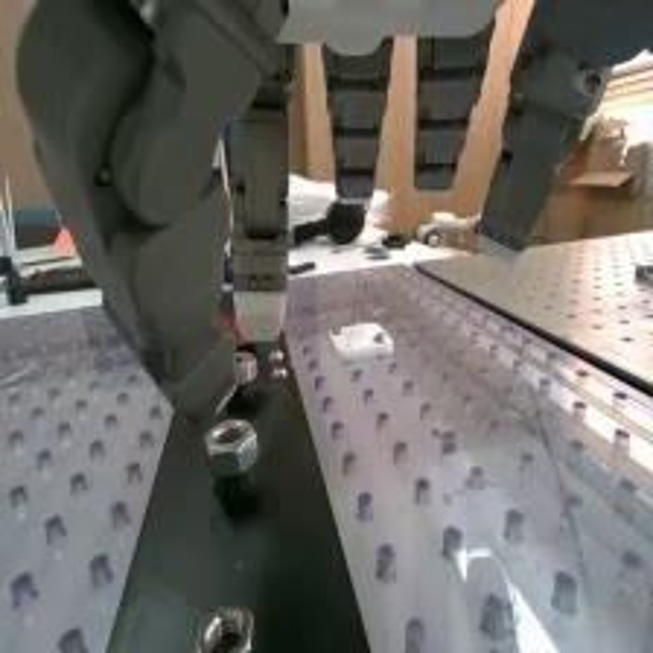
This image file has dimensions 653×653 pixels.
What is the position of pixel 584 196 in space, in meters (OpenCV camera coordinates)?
(1.760, -0.671, 2.748)

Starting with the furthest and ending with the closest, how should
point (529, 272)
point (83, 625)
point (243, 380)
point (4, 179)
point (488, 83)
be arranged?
point (488, 83)
point (4, 179)
point (529, 272)
point (243, 380)
point (83, 625)

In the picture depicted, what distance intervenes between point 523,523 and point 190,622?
0.376ft

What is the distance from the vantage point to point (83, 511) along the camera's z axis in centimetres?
16.7

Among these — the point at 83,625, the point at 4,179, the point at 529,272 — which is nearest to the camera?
the point at 83,625

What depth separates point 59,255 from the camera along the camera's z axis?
1296mm

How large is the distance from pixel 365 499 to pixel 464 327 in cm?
18.6

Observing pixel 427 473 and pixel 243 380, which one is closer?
pixel 427 473

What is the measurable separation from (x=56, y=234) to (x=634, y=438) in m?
2.664

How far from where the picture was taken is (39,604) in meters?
0.130

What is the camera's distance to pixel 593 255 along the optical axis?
19.49 inches

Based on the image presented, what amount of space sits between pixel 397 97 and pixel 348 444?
2.744 meters

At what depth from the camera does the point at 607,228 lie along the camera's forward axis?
2.546 m

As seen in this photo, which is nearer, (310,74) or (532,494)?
(532,494)

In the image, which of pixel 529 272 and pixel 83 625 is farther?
pixel 529 272

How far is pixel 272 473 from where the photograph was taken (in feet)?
0.541

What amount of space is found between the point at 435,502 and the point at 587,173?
3.288 metres

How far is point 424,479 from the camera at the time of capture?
0.552 ft

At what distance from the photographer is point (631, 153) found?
8.318 feet

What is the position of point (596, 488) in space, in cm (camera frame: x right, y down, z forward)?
(10.5, 4.9, 15.6)

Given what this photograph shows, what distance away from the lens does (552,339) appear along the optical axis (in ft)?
0.959

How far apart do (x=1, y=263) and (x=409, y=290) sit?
107.0 centimetres

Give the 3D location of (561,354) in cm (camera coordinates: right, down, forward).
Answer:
(15.1, 1.4, 26.0)
